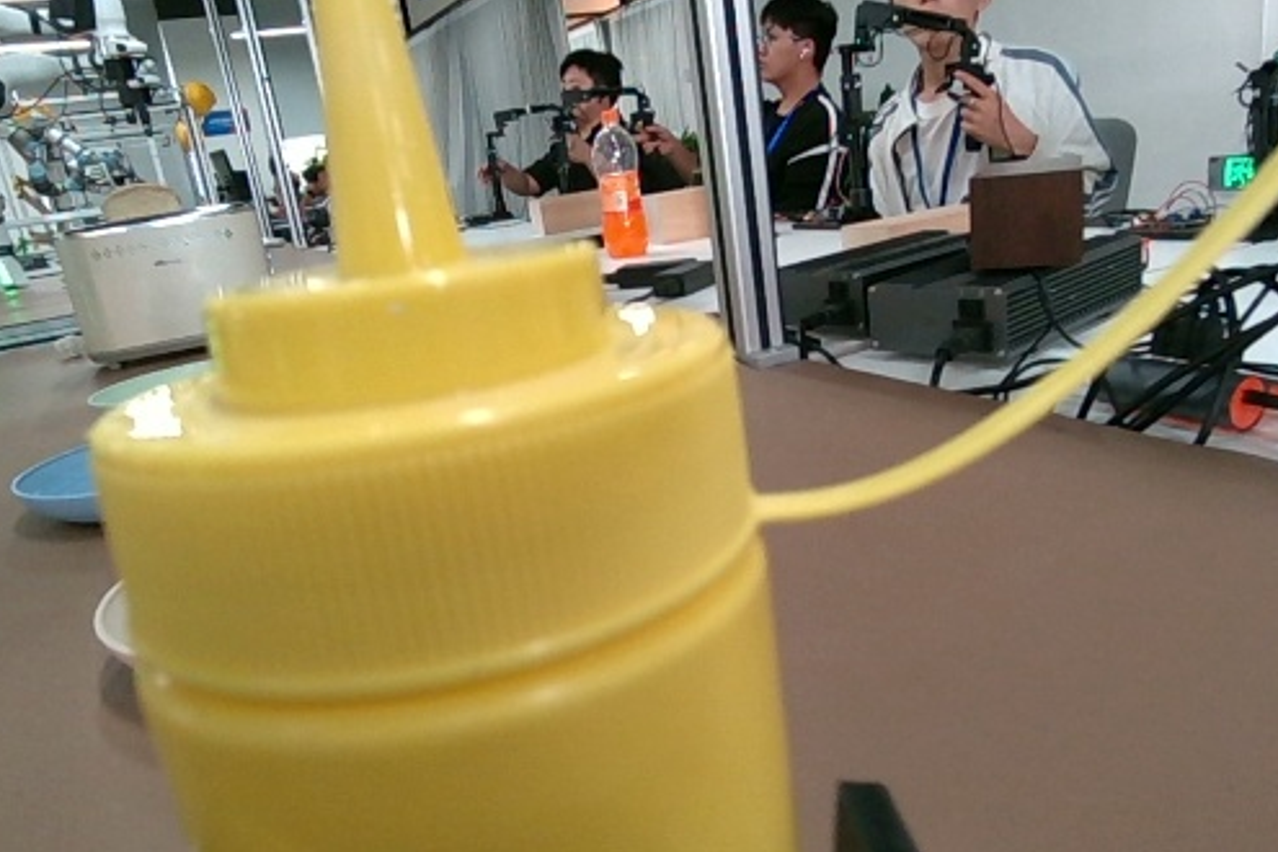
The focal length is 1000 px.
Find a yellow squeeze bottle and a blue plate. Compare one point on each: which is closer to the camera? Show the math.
Yellow squeeze bottle: pixel (440, 553), depth: about 7.8 cm
Blue plate: pixel (55, 489), depth: about 65.6 cm
Depths: 7.8 < 65.6
Closer: yellow squeeze bottle
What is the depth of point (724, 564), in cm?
9.0
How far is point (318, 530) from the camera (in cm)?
7.6
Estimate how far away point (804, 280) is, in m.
0.903
